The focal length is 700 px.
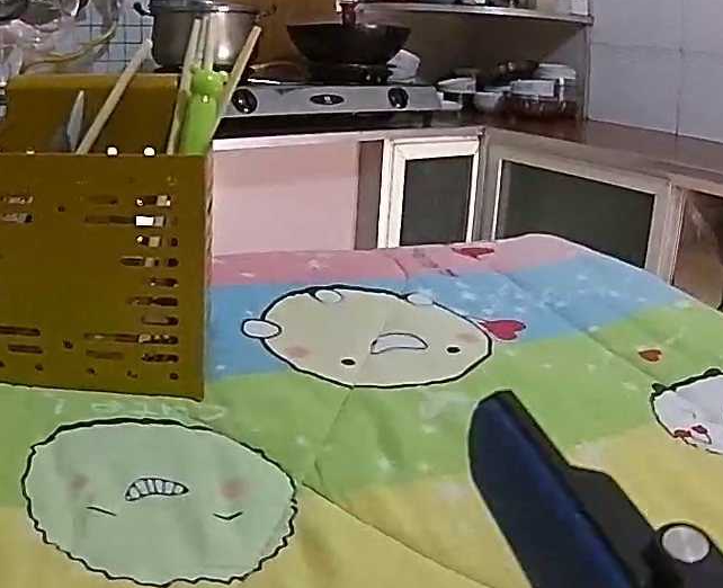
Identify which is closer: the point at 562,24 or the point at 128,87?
the point at 128,87

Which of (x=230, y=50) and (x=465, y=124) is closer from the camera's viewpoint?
(x=230, y=50)

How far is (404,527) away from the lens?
271mm

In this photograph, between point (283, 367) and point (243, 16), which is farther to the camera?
point (243, 16)

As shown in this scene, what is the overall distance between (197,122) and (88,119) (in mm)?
70

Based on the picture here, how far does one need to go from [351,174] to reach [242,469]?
1330 mm

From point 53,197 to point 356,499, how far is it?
0.672 feet

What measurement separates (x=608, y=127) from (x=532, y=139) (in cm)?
48.9

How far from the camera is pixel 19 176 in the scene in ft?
1.018

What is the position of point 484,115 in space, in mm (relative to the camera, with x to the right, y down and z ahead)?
(369, -496, 1941)

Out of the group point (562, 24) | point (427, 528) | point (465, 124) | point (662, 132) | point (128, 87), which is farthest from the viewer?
point (562, 24)

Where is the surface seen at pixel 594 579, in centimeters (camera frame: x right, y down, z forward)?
(3.1, 3.5, 7.8)

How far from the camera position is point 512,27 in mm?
2188

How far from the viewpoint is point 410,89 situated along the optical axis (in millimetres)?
1643

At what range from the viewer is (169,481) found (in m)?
0.283

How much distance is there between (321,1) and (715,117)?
1233 mm

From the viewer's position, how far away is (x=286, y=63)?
1.694m

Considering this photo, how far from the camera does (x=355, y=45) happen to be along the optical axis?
159.9cm

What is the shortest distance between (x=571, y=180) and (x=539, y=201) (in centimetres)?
11.3

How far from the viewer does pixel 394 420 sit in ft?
1.129

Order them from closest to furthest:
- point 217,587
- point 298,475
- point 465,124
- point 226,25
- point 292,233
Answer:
1. point 217,587
2. point 298,475
3. point 226,25
4. point 292,233
5. point 465,124

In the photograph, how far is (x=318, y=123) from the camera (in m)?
1.487

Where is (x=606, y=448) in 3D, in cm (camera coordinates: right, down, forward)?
(12.1, 7.6, 31.8)
